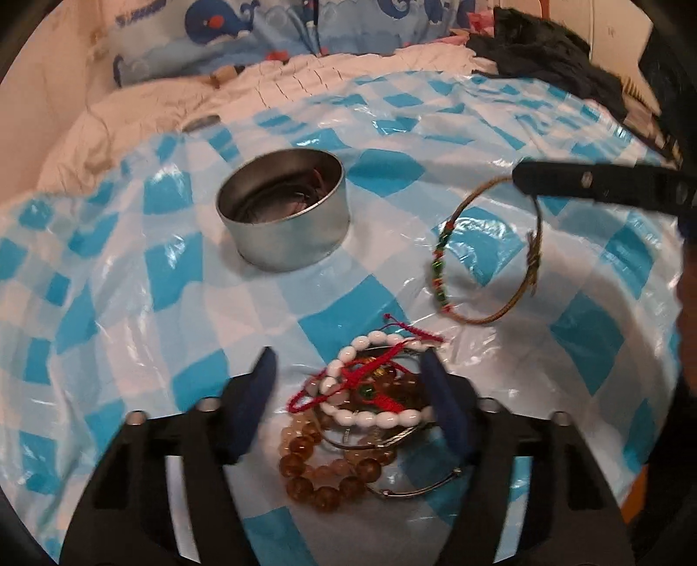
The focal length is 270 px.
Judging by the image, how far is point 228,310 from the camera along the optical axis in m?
0.17

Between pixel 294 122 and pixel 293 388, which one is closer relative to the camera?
pixel 293 388

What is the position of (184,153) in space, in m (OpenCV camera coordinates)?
(-0.194, -0.156, 0.250)

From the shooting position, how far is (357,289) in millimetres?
172

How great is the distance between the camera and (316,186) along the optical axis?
0.22m

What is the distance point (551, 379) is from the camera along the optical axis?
0.11 meters

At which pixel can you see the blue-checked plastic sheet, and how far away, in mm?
[392, 130], 300 mm

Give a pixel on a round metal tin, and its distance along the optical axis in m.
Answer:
[283,209], 0.223 m

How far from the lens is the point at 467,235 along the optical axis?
0.18 m

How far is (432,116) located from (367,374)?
321 mm

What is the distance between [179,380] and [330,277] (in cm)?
12.7

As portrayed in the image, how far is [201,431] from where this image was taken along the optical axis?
6.1cm

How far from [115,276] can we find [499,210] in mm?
322

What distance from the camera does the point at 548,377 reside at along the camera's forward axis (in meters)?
0.11

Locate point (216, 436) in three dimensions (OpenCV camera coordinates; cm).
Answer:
(-3.9, 4.6, 6.4)

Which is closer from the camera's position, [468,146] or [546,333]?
[546,333]

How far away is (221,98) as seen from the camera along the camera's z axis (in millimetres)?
558

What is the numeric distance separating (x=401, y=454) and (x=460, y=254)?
5.27 inches

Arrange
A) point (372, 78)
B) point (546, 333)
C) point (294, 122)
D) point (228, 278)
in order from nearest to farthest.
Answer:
point (546, 333)
point (228, 278)
point (294, 122)
point (372, 78)
